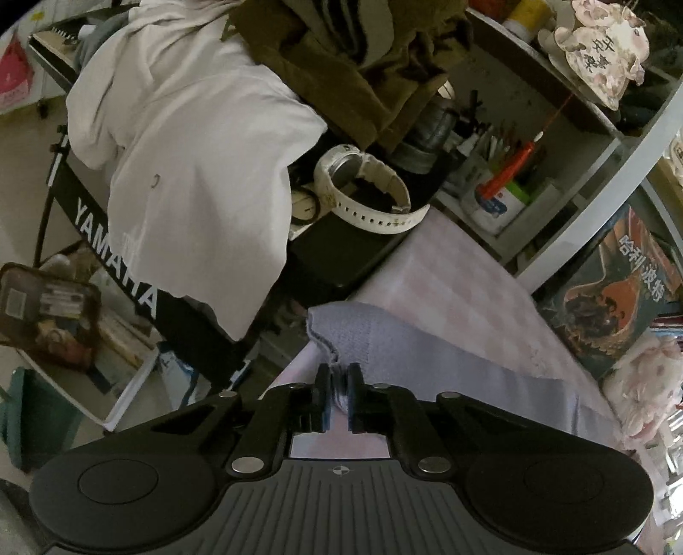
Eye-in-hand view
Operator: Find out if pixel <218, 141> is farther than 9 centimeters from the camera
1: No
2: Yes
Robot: 2: Yes
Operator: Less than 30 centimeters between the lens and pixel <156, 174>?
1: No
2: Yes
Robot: 2: Yes
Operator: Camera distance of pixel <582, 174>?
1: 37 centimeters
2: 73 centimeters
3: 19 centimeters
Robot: 1: 37 centimeters
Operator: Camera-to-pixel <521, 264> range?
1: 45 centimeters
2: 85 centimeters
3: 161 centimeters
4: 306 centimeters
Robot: 1: 45 centimeters
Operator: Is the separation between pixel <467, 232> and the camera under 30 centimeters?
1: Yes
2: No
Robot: 2: No
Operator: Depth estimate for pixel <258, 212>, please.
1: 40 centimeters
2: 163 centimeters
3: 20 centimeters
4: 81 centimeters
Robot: 3: 20 centimeters
